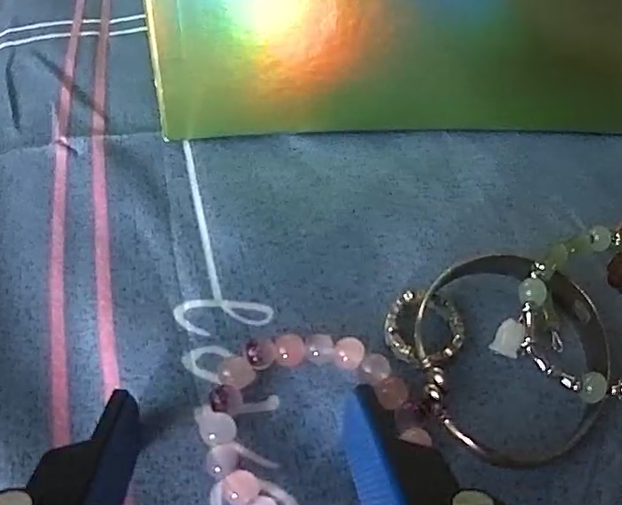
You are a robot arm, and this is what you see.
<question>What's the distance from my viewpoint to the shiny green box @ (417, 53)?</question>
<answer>16.9 cm</answer>
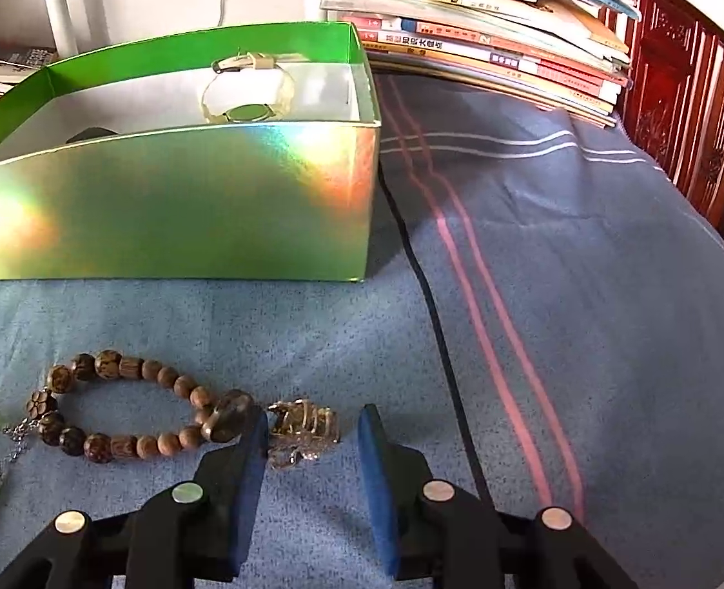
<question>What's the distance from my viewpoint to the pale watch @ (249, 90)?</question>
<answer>24.1 cm</answer>
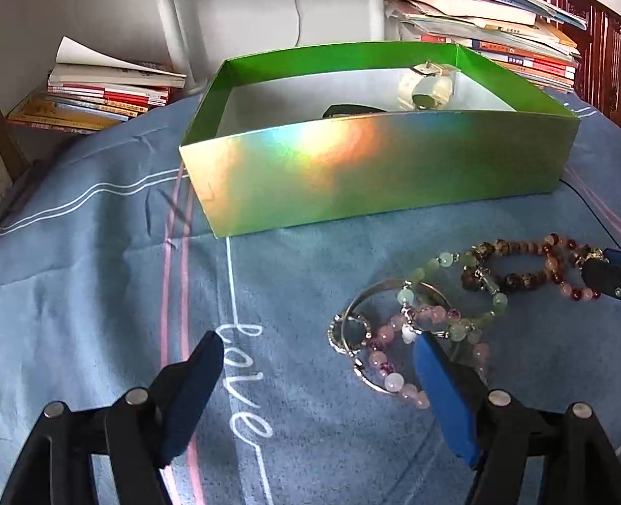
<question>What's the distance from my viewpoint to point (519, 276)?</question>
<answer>15.3 cm</answer>
